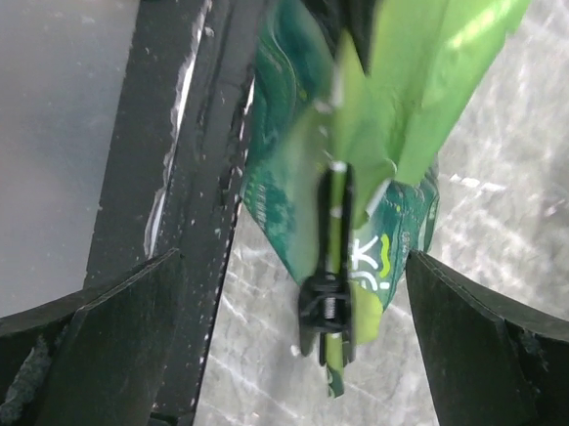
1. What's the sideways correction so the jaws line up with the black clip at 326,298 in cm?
Right by 1.2 centimetres
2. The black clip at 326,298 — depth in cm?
15.4 centimetres
